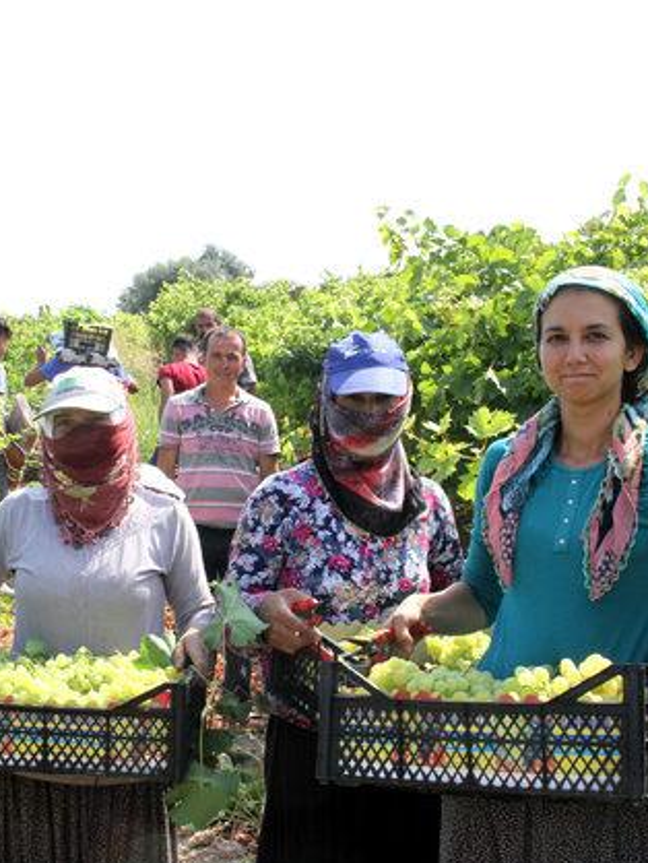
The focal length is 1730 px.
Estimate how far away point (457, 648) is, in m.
3.73
